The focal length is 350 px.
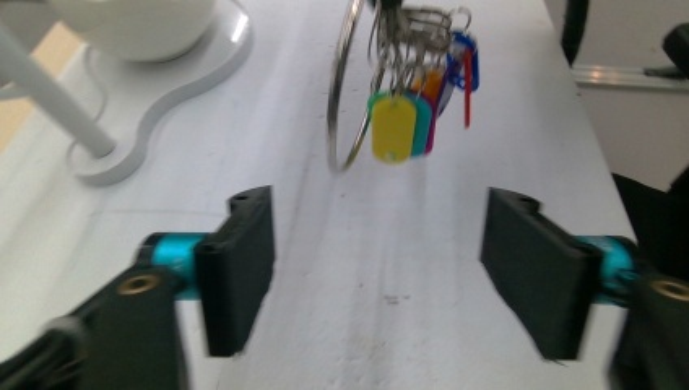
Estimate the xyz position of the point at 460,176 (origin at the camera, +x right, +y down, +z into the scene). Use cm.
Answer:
(8.8, -1.4, 26.8)

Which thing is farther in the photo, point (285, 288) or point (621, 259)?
point (285, 288)

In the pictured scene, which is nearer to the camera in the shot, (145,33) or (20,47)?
(20,47)

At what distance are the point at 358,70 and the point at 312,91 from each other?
0.161 feet

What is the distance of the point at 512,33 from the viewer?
0.348 metres

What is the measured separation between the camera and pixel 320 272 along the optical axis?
0.775 ft

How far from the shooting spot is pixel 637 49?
4.031ft

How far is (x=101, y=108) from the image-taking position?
312mm

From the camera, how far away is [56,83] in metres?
0.237

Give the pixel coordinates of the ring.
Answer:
[342, 98]

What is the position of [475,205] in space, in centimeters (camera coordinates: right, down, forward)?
(9.4, 0.7, 25.4)

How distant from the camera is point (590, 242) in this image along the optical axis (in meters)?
0.078

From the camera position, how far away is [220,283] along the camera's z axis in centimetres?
7.8

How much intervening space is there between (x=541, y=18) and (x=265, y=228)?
38.8 cm

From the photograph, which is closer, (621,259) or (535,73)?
(621,259)

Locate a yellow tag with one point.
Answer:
(394, 125)

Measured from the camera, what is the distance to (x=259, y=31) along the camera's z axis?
372 millimetres

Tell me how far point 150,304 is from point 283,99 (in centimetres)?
27.8

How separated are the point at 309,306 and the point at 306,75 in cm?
21.5
